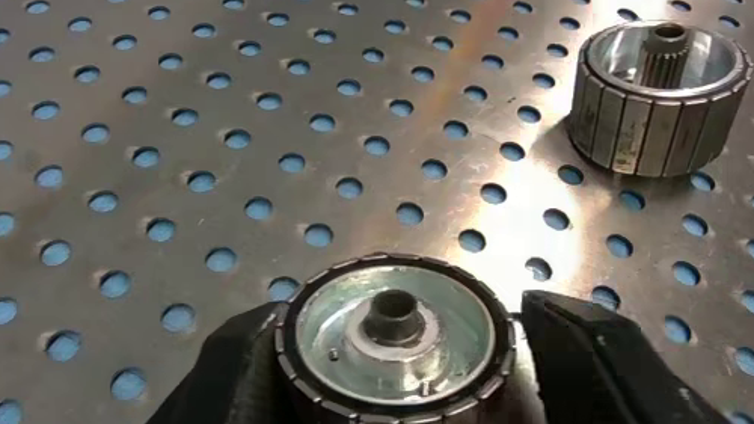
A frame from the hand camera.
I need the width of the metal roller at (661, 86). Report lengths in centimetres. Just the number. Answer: 3.6
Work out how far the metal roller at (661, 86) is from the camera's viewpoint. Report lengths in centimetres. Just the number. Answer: 13.8
